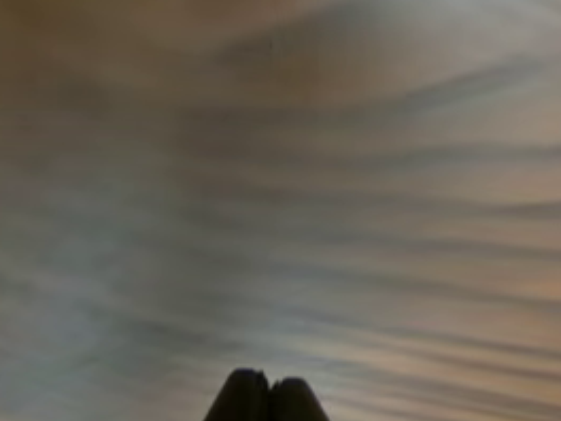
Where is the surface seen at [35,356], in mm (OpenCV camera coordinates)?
(-54, 32, 153)

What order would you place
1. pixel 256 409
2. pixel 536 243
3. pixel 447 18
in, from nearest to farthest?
pixel 256 409
pixel 447 18
pixel 536 243

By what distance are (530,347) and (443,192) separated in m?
0.043

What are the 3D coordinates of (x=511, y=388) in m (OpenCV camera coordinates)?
(0.051, 0.039, 0.155)

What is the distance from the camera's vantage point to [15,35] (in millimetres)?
119

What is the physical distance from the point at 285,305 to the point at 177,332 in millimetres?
24

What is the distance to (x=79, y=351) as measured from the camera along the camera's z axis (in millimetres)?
152

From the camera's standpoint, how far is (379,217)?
0.445 ft

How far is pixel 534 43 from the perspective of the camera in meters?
0.119

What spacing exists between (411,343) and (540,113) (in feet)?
0.182

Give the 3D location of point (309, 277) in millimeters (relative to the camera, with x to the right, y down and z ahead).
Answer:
(6, 13, 142)

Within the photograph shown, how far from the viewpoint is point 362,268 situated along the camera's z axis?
0.463 feet

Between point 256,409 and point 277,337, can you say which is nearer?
point 256,409

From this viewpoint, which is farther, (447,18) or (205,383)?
(205,383)

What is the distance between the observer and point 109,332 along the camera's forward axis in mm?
150

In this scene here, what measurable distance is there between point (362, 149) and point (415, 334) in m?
0.044

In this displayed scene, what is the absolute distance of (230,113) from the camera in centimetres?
12.6

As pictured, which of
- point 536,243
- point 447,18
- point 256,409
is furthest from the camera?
point 536,243

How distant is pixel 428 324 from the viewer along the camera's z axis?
14.7 cm

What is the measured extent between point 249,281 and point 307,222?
0.018 m

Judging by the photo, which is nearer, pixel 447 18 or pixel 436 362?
pixel 447 18

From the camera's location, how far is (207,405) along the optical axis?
158 mm
